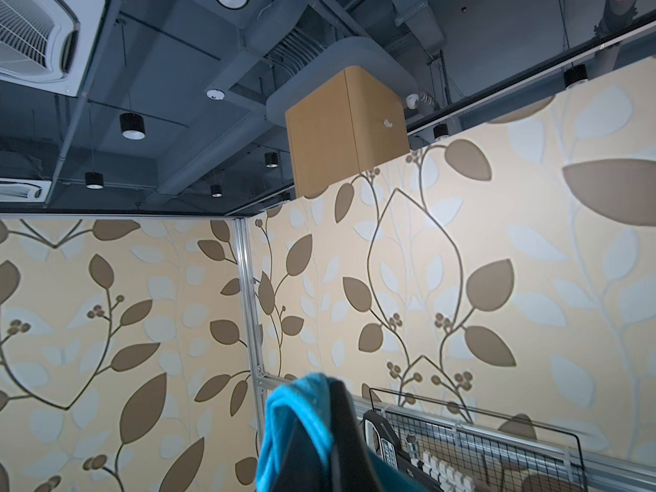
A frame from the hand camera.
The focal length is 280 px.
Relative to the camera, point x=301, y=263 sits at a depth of 81.8 centimetres.
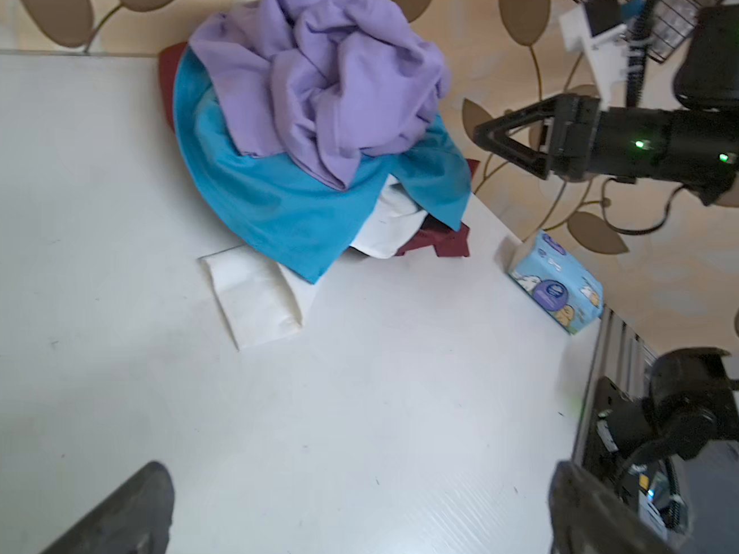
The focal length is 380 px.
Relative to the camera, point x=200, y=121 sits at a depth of 36.1 centimetres.
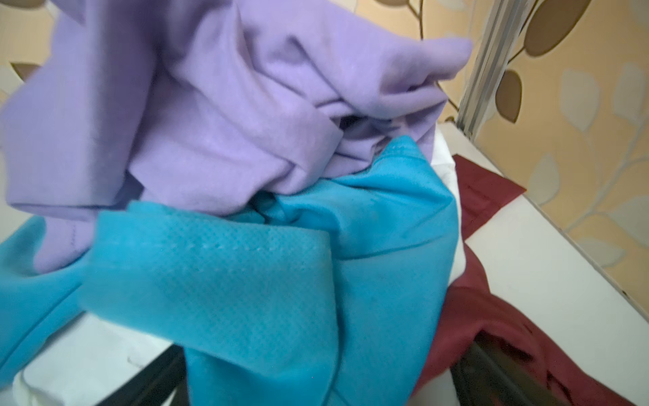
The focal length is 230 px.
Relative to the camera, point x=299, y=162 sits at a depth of 10.7 centimetres.
